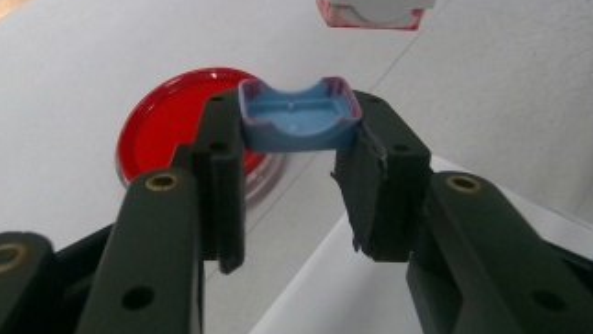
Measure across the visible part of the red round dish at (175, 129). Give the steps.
Real size ≈ 6.7 cm
Edges: (120, 167), (219, 69)
Size in pixels = √((219 − 120)² + (167 − 69)²) = 139 px
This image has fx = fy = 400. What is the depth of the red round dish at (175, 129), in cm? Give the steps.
Depth = focal length × real size ÷ size in pixels = 400 × 6.7 ÷ 139 = 19.3 cm
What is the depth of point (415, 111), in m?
0.178
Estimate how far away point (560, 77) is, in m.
0.172
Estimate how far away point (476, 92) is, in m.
0.177
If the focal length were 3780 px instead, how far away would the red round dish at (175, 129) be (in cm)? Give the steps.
Depth = focal length × real size ÷ size in pixels = 3780 × 6.7 ÷ 139 = 182.2 cm
